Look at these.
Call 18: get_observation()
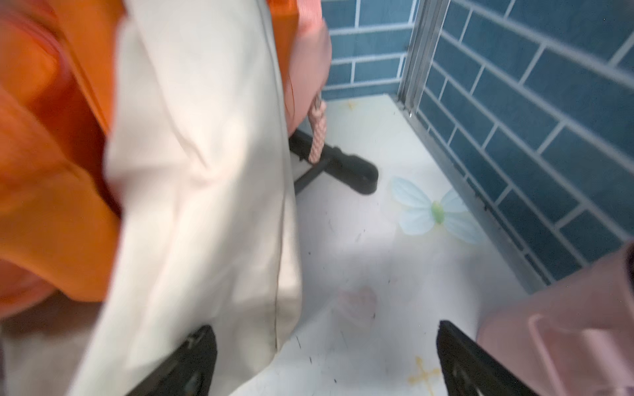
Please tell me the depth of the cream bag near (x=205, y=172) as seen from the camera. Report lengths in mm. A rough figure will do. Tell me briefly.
Around 78 millimeters.

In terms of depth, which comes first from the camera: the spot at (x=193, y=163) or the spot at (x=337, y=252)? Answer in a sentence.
The nearer one is the spot at (x=193, y=163).

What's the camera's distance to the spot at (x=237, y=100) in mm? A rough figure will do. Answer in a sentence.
Its depth is about 81 millimeters.

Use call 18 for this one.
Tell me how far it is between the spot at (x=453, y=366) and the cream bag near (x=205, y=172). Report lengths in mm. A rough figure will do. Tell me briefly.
About 110 millimeters, straight-line.

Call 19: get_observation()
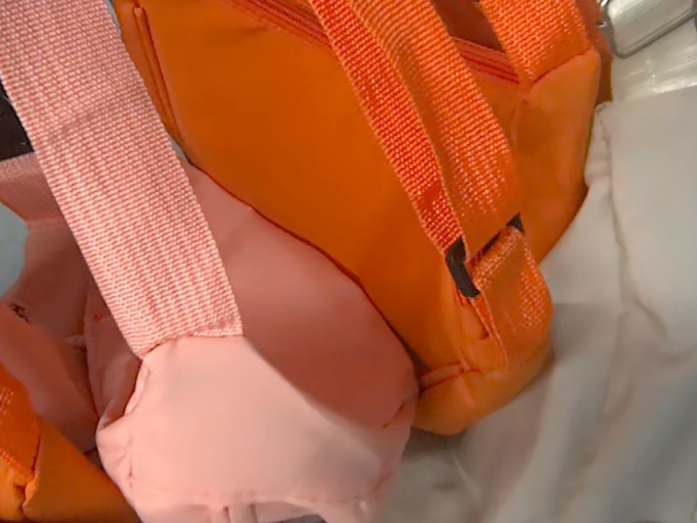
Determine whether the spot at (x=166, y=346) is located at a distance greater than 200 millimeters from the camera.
no

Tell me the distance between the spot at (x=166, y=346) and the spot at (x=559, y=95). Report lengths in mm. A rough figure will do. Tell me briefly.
Just about 126 millimeters.

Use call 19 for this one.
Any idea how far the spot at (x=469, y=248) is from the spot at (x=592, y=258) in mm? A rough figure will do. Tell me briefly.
Just about 53 millimeters.

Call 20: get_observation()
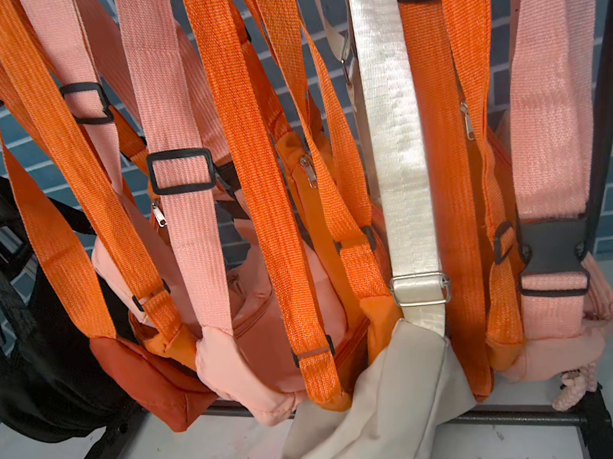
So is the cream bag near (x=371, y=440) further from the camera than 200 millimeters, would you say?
yes

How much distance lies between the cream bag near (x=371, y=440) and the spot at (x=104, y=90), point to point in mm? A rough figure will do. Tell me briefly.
Estimated: 341 millimeters.

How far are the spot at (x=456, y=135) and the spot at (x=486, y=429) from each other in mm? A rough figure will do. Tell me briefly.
approx 304 millimeters

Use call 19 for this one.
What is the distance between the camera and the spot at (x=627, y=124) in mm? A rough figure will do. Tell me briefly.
Somewhere near 209 millimeters.

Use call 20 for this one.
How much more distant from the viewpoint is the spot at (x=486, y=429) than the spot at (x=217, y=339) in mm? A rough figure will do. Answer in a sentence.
I'd say 51 millimeters.

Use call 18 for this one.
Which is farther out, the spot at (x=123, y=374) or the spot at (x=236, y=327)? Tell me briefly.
Looks like the spot at (x=236, y=327).

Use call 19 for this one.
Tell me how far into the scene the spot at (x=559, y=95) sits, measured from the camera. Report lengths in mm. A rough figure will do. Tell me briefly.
About 200 millimeters.

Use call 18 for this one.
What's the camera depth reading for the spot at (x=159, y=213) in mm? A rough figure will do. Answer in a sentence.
The camera is 84 millimeters from the spot at (x=159, y=213).

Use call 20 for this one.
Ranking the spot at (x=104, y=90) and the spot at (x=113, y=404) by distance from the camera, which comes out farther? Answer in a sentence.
The spot at (x=113, y=404) is the more distant one.

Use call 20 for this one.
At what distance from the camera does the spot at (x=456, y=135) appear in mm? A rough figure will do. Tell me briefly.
Around 228 millimeters.

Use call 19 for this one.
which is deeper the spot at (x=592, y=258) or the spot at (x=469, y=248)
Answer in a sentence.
The spot at (x=592, y=258) sits farther back.

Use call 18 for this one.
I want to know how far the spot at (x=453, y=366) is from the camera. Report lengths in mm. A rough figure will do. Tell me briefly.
Somewhere near 81 millimeters.

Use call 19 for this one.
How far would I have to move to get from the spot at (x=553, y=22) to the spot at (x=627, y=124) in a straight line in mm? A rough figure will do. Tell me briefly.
Estimated: 39 millimeters.

